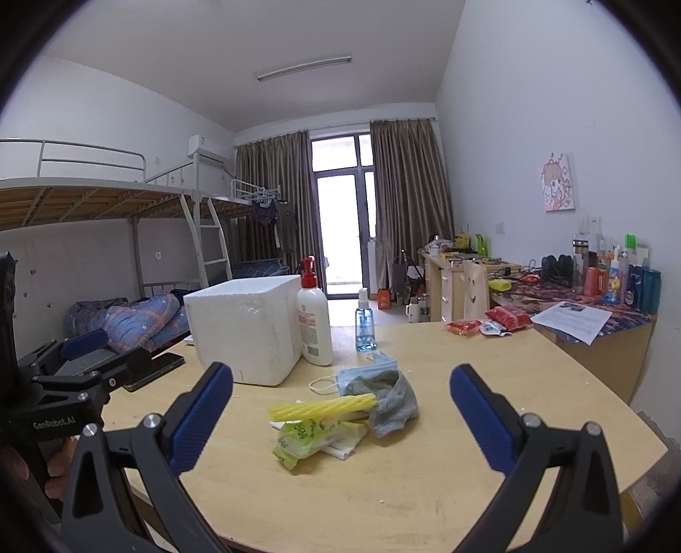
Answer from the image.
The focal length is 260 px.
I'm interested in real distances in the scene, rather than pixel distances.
### Give an estimate of the distance between the point at x=176, y=330 and the point at x=376, y=404. A rough figure will do. Tell me briefly.
Approximately 1.7 m.

### For this image, determine the depth of the point at x=398, y=209. A rough figure will do. Tell me briefly.
3.4 m or so.

### Guess how far the point at x=205, y=143 is from the lens. A rough figure will do. Tell me briefly.
Roughly 2.7 m from the viewpoint.

### Which one is farther, camera-wise: the point at x=434, y=77 or the point at x=376, y=404? Answer in a sentence.
The point at x=434, y=77 is farther.

